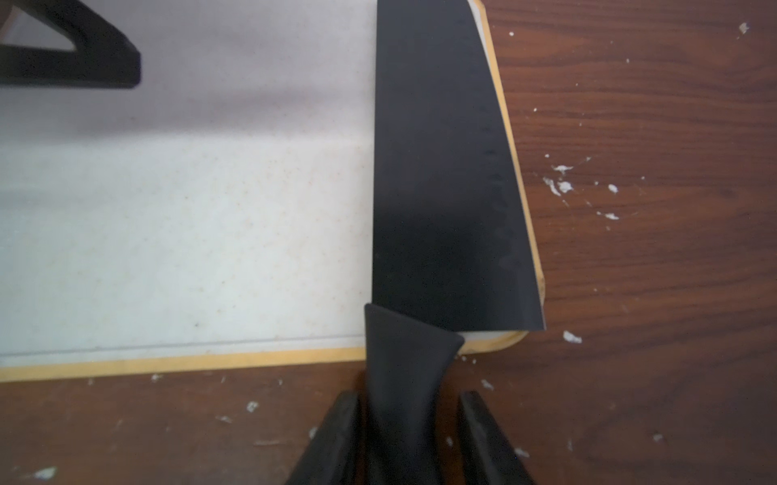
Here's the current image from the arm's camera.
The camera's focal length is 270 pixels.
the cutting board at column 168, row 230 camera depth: 12 centimetres
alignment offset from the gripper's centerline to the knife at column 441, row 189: 2 centimetres to the right; 5 centimetres up
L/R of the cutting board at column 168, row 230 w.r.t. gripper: Left
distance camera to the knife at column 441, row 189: 13 centimetres
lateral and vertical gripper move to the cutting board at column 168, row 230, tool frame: 10 centimetres to the left; 4 centimetres up
